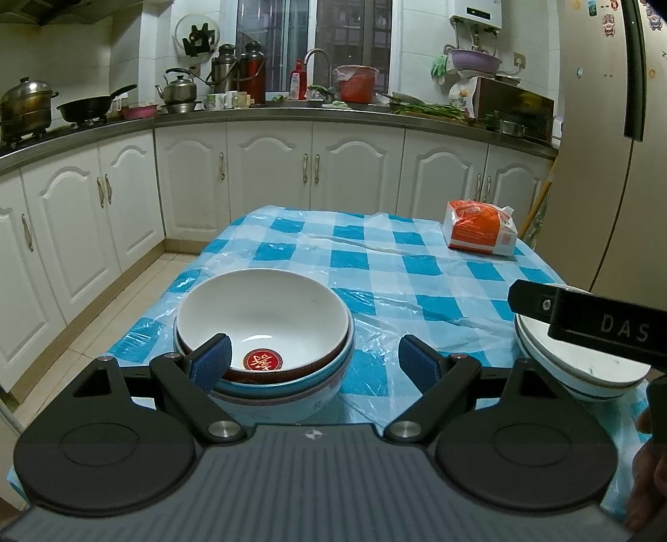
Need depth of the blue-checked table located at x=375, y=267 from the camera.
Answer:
40.4 centimeters.
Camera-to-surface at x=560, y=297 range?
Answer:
8.4 centimeters.
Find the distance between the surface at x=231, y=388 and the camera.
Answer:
14.7 centimeters.
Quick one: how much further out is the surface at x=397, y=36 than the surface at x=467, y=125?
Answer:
25.3 centimeters.
